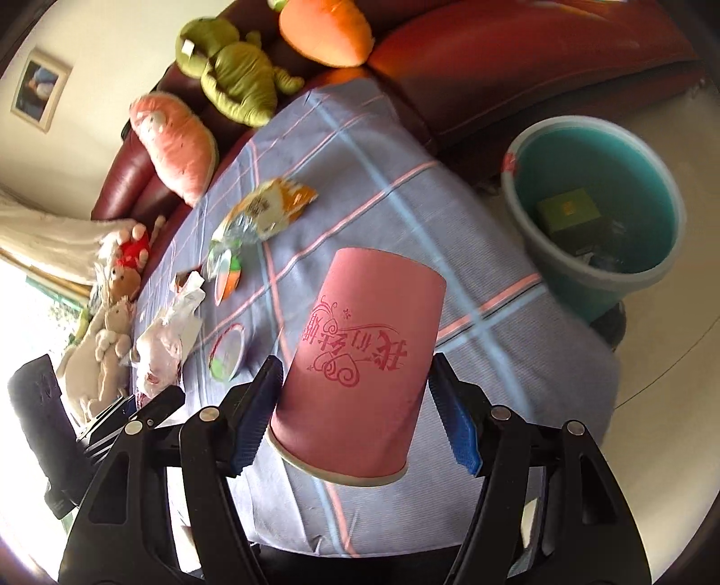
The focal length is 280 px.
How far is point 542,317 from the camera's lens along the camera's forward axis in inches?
5.86

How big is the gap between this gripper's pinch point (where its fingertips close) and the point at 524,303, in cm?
11.7

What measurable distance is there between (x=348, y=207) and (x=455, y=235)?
0.12 metres

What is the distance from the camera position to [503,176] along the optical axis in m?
0.26

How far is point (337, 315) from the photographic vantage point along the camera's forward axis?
0.10m

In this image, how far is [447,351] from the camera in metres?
0.18

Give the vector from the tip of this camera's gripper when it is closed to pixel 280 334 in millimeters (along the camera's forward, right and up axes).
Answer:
(144, -78, -9)

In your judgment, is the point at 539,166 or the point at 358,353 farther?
the point at 539,166

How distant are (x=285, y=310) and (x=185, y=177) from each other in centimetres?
84.4

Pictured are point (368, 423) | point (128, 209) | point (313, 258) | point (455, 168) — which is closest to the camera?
point (368, 423)

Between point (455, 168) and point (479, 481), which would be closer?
point (479, 481)

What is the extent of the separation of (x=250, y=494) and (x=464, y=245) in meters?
0.33

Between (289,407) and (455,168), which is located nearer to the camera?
(289,407)

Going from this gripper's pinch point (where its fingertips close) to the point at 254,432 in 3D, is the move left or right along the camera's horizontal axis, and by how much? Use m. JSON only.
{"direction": "left", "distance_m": 0.034}

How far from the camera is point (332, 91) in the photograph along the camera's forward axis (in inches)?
17.31

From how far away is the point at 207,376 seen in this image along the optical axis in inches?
12.98

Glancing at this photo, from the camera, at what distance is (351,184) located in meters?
0.29

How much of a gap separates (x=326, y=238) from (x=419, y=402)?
21.8cm

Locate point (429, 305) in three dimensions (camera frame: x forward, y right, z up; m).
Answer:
(0.097, 0.026, -0.006)

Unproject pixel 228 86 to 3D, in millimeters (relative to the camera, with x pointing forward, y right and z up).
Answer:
(582, -373, 595)

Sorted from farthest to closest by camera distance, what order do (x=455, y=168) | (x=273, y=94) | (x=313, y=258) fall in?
1. (x=273, y=94)
2. (x=455, y=168)
3. (x=313, y=258)

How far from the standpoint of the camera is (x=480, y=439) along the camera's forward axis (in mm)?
65

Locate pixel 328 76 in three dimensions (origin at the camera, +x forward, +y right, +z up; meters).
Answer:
(0.639, -0.081, 0.633)

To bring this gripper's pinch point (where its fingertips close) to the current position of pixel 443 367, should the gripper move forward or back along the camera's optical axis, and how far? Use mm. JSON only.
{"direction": "back", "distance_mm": 31}

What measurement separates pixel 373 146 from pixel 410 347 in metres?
0.28

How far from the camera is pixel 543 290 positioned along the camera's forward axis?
0.16 meters

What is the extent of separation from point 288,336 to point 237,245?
0.527ft
